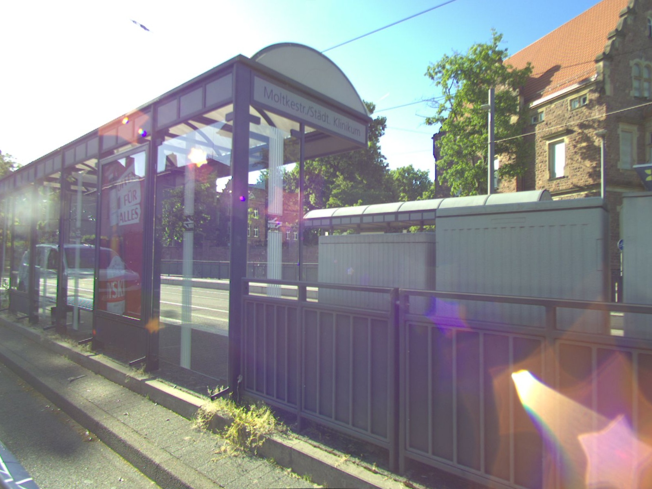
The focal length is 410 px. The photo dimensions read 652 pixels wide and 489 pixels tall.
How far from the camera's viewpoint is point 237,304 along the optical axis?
13.1m

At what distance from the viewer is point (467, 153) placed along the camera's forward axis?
27179 millimetres

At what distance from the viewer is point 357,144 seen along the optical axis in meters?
4.59

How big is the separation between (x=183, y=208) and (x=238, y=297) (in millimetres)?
12386

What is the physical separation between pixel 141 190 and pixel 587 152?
1149 inches

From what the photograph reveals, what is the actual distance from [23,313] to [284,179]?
19.5 feet

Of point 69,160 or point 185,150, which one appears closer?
point 185,150

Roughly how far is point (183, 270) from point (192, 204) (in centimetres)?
58

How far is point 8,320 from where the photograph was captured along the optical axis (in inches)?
276

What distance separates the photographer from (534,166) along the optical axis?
30055mm

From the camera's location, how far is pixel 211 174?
6129 mm

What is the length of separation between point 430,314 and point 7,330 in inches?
368

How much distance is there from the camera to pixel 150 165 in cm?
396

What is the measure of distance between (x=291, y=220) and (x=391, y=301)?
24.5 meters

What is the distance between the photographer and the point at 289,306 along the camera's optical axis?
1263cm

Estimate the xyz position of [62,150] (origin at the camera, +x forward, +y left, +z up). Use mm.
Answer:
(5777, 3826, 1328)

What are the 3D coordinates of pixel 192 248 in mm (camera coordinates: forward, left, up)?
(3530, 1176, -32)

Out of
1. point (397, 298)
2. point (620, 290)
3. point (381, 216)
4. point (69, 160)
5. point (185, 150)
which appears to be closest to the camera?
point (620, 290)

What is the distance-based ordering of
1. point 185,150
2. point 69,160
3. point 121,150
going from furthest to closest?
1. point 69,160
2. point 121,150
3. point 185,150

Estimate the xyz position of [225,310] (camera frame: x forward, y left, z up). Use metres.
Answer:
(11.20, 2.80, -1.79)

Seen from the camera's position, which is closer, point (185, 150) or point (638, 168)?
point (185, 150)

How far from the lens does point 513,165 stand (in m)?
27.0

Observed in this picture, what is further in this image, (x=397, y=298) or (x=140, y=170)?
(x=397, y=298)
